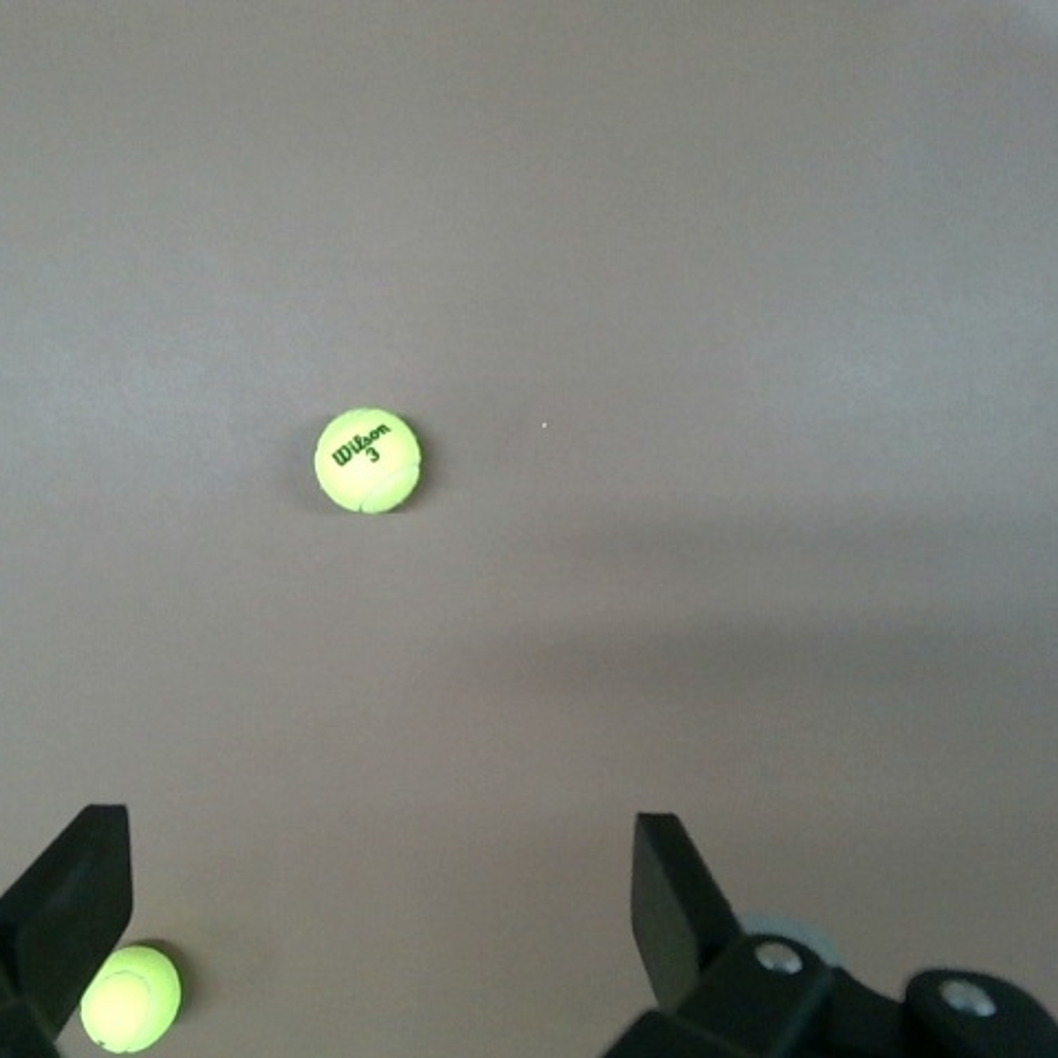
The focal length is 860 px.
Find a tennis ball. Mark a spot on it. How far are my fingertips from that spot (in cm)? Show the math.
Where the fingertips would meet: at (383, 861), depth ≈ 16.4 cm
Tennis ball: at (369, 450), depth ≈ 53.6 cm
Forward = object depth − fingertip depth = 53.6 − 16.4 = 37.2 cm
Right of the fingertips ≈ -3.2 cm
Down from the fingertips ≈ -11.7 cm
Straight-line distance = √(forward² + right² + down²) = √(37.2² + (-3.2)² + (-11.7)²) = 39.1 cm
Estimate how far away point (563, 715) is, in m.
0.61
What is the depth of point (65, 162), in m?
0.58
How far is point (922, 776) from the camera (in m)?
0.62
